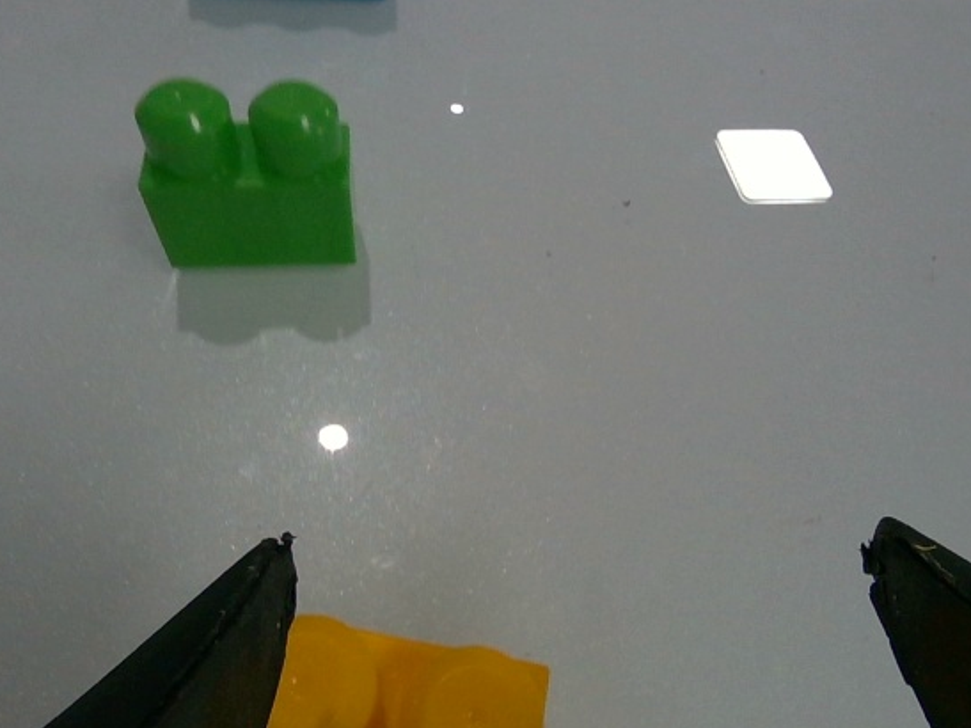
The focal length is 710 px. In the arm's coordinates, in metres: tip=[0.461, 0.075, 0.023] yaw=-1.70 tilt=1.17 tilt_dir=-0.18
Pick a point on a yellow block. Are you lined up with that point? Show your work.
Yellow block: pixel (402, 723)
Going straight down, the gripper lands at: (478, 695)
Offset right in the image: about -0.020 m
Offset up in the image: about -0.018 m
Image right, in the arm's axes = (cos(yaw), sin(yaw)) = (cos(-1.70), sin(-1.70)) = (-0.129, -0.992)
Image up, in the arm's axes = (-sin(yaw), cos(yaw)) = (0.992, -0.129)
Move = offset right * image right + offset up * image up = -0.020 * (-0.129, -0.992) + (-0.018) * (0.992, -0.129) = (-0.015, 0.022) m
New position = tip + move = (0.461, 0.075) + (-0.015, 0.022) = (0.446, 0.097) m
Length of the move = sqrt((-0.015)^2 + 0.022^2) = 0.027 m
Lined up (within 0.02 m)? 0.027 >= 0.02, so no
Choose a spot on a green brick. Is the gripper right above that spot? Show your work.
Green brick: pixel (247, 180)
Going straight down, the gripper lands at: (478, 695)
Offset right in the image: about -0.080 m
Offset up in the image: about 0.136 m
Image right, in the arm's axes = (cos(yaw), sin(yaw)) = (cos(-1.70), sin(-1.70)) = (-0.129, -0.992)
Image up, in the arm's axes = (-sin(yaw), cos(yaw)) = (0.992, -0.129)
Move = offset right * image right + offset up * image up = -0.080 * (-0.129, -0.992) + 0.136 * (0.992, -0.129) = (0.145, 0.062) m
New position = tip + move = (0.461, 0.075) + (0.145, 0.062) = (0.606, 0.137) m
Length of the move = sqrt(0.145^2 + 0.062^2) = 0.158 m
Lined up (within 0.02 m)? 0.158 >= 0.02, so no
